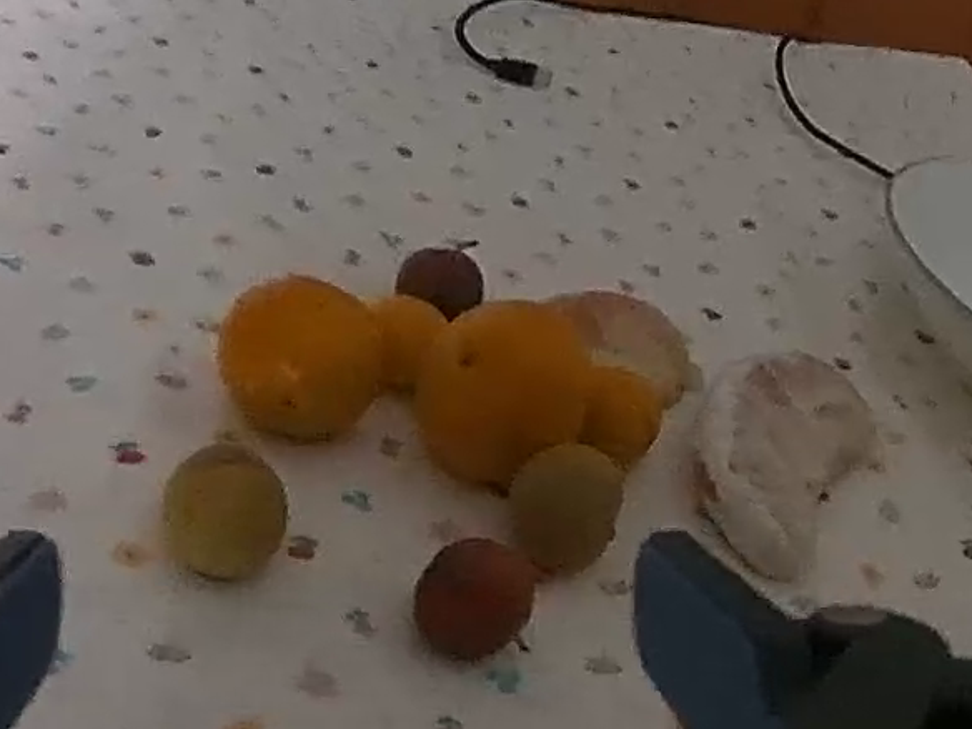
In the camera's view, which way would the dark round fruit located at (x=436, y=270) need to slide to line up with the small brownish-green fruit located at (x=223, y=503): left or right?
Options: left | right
left

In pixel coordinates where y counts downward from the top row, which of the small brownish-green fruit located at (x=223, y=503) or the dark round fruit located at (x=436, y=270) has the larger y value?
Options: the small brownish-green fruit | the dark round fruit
the small brownish-green fruit

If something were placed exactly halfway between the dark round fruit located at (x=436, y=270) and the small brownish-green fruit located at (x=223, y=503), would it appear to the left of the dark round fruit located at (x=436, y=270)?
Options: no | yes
yes

